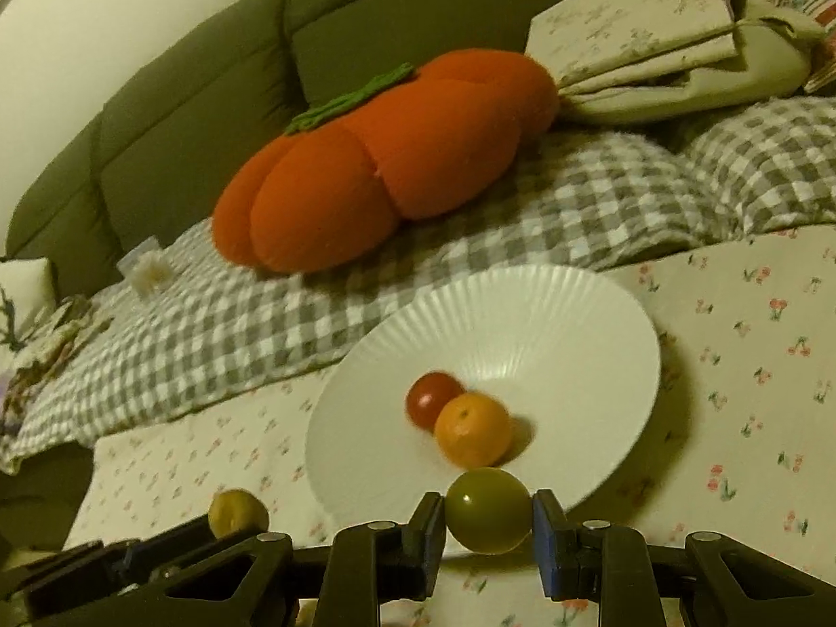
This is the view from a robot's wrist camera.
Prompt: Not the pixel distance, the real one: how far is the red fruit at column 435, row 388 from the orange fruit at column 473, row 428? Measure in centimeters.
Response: around 4.7 cm

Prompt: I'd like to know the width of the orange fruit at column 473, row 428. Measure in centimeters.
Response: around 4.2 cm

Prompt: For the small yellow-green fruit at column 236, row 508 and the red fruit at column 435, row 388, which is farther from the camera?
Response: the red fruit

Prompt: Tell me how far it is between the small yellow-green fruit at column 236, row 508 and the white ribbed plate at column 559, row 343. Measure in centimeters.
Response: around 20.7 cm

